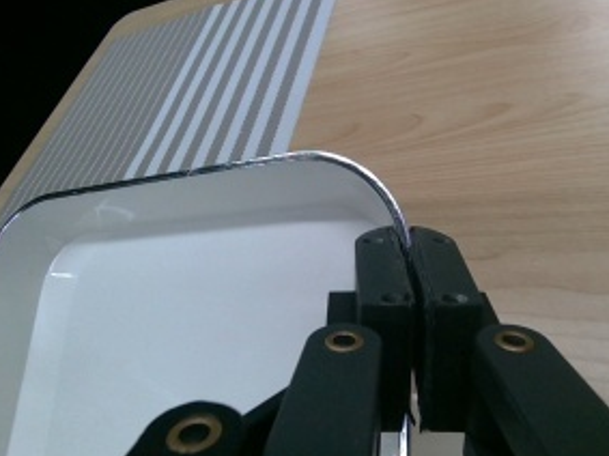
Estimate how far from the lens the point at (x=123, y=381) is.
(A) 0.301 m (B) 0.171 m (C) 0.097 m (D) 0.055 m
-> (B) 0.171 m
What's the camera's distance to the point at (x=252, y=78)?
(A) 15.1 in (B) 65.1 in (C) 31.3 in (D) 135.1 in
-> (A) 15.1 in
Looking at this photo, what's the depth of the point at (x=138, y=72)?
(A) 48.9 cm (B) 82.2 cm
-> (A) 48.9 cm
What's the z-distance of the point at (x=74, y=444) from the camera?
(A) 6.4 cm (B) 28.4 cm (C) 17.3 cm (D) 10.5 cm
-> (C) 17.3 cm
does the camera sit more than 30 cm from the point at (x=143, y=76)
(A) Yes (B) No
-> (A) Yes
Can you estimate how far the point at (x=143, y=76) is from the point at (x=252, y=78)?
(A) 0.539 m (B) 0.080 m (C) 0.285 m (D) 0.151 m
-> (D) 0.151 m
